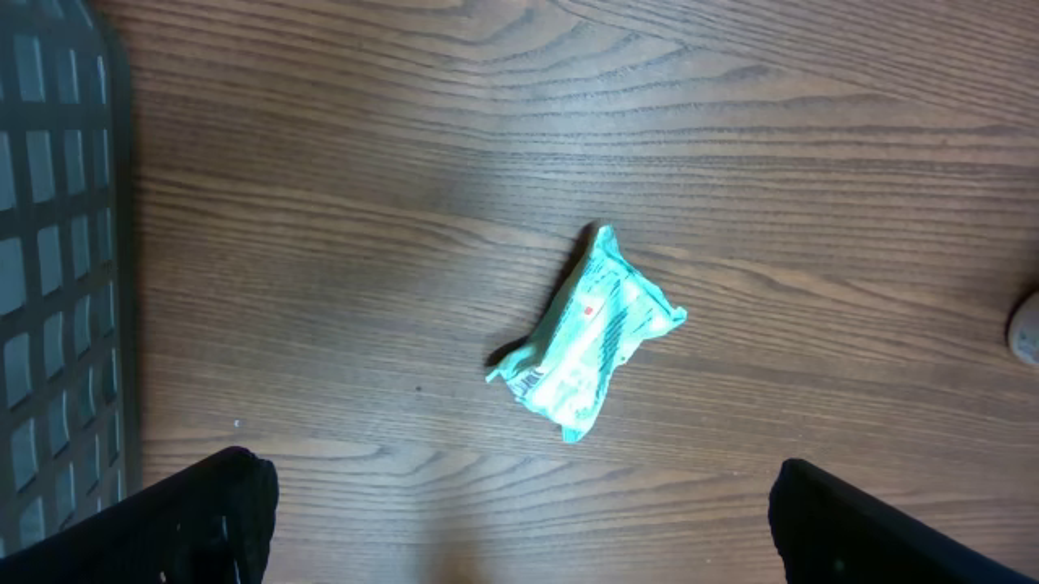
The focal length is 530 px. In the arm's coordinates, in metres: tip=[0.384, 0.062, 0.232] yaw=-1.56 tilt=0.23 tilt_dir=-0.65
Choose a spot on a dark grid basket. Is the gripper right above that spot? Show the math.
Dark grid basket: at (70, 455)
Spot straight below the gripper: (463, 243)
Error right in the image ~ -0.182 m
Error up in the image ~ -0.077 m
Image right, in the arm's axes = (cos(yaw), sin(yaw)) = (cos(-1.56), sin(-1.56)) = (0.011, -1.000)
Image up, in the arm's axes = (-sin(yaw), cos(yaw)) = (1.000, 0.011)
Move = error right * image right + error up * image up = -0.182 * (0.011, -1.000) + (-0.077) * (1.000, 0.011) = (-0.079, 0.181) m
Target = tip + move = (0.384, 0.062) + (-0.079, 0.181) = (0.305, 0.243) m
Distance to move = sqrt((-0.079)**2 + 0.181**2) = 0.197 m
Lined up (within 0.02 m)? 0.197 >= 0.02, so no
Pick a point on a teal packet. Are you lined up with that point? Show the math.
Teal packet: at (611, 310)
Spot straight below the gripper: (463, 243)
Error right in the image ~ 0.085 m
Error up in the image ~ -0.035 m
Image right, in the arm's axes = (cos(yaw), sin(yaw)) = (cos(-1.56), sin(-1.56)) = (0.011, -1.000)
Image up, in the arm's axes = (-sin(yaw), cos(yaw)) = (1.000, 0.011)
Move = error right * image right + error up * image up = 0.085 * (0.011, -1.000) + (-0.035) * (1.000, 0.011) = (-0.034, -0.085) m
Target = tip + move = (0.384, 0.062) + (-0.034, -0.085) = (0.350, -0.023) m
Distance to move = sqrt((-0.034)**2 + (-0.085)**2) = 0.092 m
Lined up (within 0.02 m)? 0.092 >= 0.02, so no
